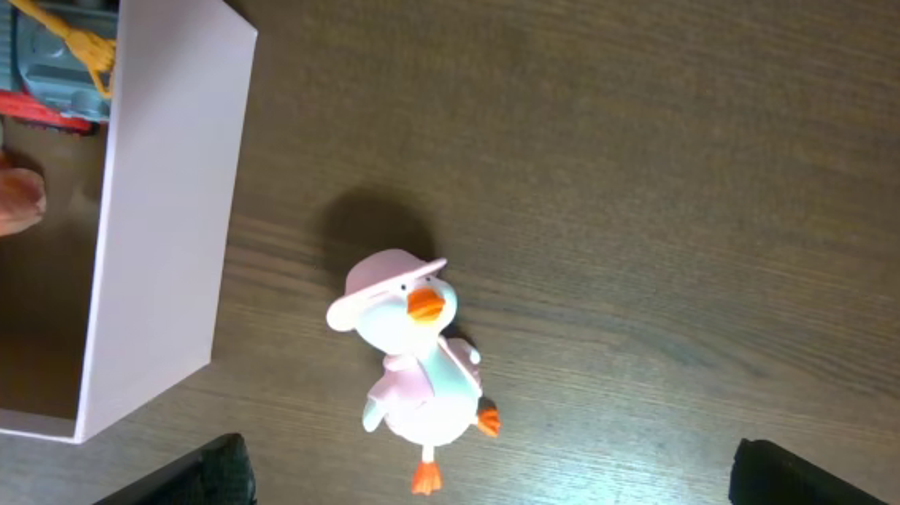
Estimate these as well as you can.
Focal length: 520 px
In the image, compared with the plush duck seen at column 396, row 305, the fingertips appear lower.
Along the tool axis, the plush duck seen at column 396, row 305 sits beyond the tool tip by 14.6 centimeters.
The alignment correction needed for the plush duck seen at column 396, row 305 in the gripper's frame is 5.0 centimeters to the left and 4.5 centimeters down.
